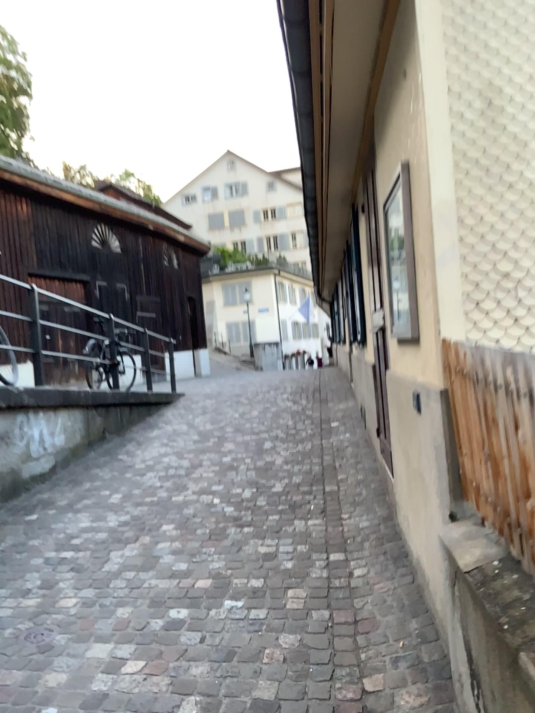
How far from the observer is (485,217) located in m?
1.99

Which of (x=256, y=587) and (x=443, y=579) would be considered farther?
(x=256, y=587)

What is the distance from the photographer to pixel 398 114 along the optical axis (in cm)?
253

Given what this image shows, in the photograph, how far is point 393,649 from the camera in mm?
2332

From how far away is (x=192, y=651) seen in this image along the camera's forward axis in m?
2.46

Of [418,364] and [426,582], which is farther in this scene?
[418,364]

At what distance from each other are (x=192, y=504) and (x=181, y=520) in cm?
34

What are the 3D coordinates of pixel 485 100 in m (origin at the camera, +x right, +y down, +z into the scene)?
(0.72, -0.82, 1.97)

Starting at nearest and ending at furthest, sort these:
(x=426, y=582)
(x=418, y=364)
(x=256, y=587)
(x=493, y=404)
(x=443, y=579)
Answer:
(x=493, y=404), (x=443, y=579), (x=426, y=582), (x=418, y=364), (x=256, y=587)

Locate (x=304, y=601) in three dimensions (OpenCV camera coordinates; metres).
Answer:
(0.17, 1.18, 2.78)

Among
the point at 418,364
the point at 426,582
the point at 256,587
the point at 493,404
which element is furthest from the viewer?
the point at 256,587

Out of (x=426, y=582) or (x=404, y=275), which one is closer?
(x=426, y=582)

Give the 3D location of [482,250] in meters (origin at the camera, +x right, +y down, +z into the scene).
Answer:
(0.72, -0.33, 1.99)

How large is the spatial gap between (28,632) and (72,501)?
1.96 metres

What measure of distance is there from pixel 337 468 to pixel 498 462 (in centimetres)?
348

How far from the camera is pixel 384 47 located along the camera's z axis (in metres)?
2.81

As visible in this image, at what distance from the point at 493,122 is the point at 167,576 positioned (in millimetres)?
2616

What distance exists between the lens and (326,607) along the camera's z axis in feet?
8.87

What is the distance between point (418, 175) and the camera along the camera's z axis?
7.34ft

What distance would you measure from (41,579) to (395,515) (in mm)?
2011

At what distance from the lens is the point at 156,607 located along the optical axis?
2840 mm

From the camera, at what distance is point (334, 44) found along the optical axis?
2.84 m

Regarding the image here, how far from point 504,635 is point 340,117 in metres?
3.44
